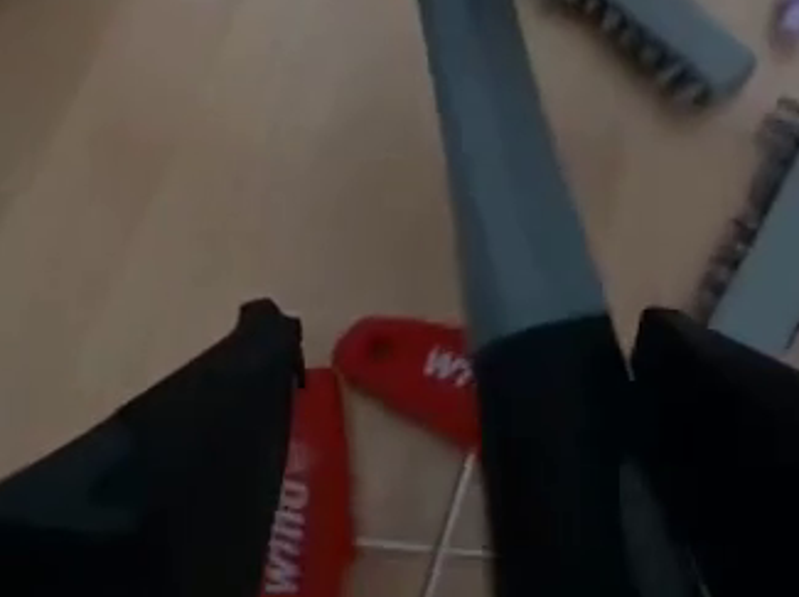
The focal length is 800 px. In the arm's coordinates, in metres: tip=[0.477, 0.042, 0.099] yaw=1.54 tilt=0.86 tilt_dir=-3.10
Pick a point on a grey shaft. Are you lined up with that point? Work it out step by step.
Grey shaft: pixel (527, 271)
Where the gripper would land if lowered vertically: (466, 480)
Error right in the image: about 0.009 m
Error up in the image: about 0.005 m
Image right, in the arm's axes = (cos(yaw), sin(yaw)) = (cos(1.54), sin(1.54)) = (0.031, 1.000)
Image up, in the arm's axes = (-sin(yaw), cos(yaw)) = (-1.000, 0.031)
Move = error right * image right + error up * image up = 0.009 * (0.031, 1.000) + 0.005 * (-1.000, 0.031) = (-0.005, 0.009) m
Target = tip + move = (0.477, 0.042) + (-0.005, 0.009) = (0.472, 0.051) m
Distance to move = sqrt((-0.005)^2 + 0.009^2) = 0.010 m
Lined up (within 0.02 m)? 0.010 < 0.02, so yes
